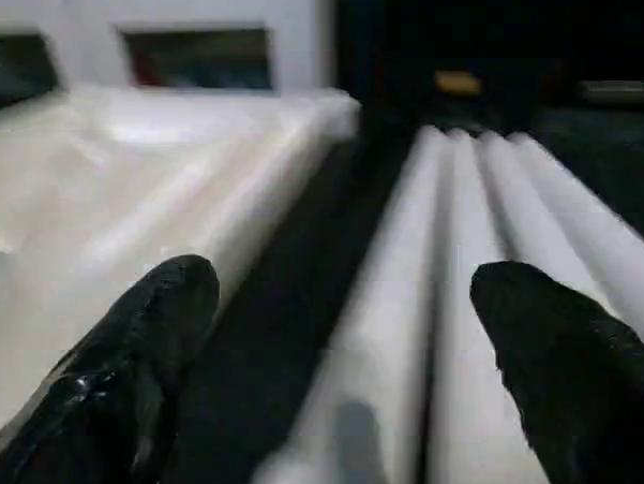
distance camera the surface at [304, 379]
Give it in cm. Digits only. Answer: 20.0
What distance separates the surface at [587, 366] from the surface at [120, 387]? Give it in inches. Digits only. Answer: 2.8
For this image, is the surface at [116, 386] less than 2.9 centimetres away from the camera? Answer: no
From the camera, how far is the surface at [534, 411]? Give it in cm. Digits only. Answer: 7.5
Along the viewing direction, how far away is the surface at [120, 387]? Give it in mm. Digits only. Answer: 61
